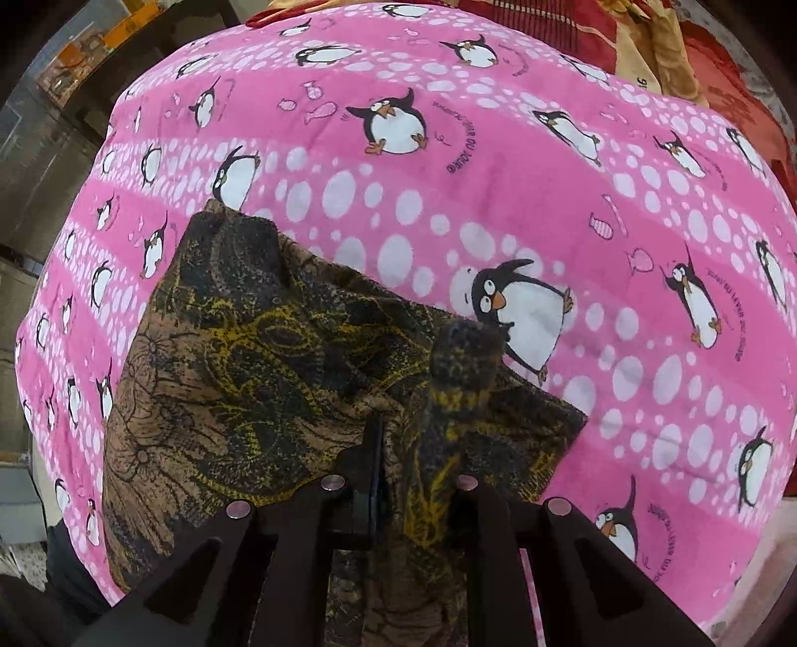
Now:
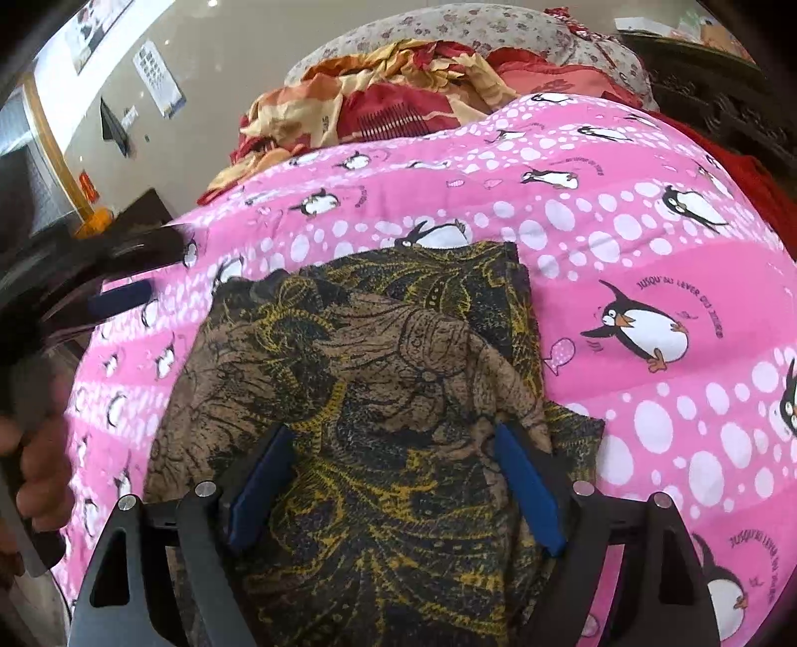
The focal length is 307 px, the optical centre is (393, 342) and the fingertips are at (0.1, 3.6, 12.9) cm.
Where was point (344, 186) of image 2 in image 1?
[445, 104]
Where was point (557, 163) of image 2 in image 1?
[715, 278]
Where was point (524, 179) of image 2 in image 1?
[672, 276]
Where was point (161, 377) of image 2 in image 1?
[146, 277]
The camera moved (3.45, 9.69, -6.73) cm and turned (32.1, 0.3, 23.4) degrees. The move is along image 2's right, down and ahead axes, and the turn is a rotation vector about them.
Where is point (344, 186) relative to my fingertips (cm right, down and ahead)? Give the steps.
Match in image 1: (445, 104)
Lens distortion: too large to triangulate
Estimated depth ~ 24.4 cm
Right of the camera ~ -4.3 cm
Down from the camera ~ -13.9 cm
Offset = (right, down, depth) - fingertips = (-4.3, -13.9, 24.4) - (0.1, 3.6, 12.9) = (-4.4, -17.5, 11.5) cm
Between the fingers? no
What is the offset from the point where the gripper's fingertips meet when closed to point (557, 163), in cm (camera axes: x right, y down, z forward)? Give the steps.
Match in image 1: (715, 278)
Lens distortion: too large to triangulate
Estimated depth ~ 18.6 cm
Right of the camera ~ 12.9 cm
Down from the camera ~ -14.2 cm
Offset = (right, down, depth) - fingertips = (12.9, -14.2, 18.6) - (0.1, 3.6, 12.9) = (12.8, -17.8, 5.7) cm
Between the fingers? no
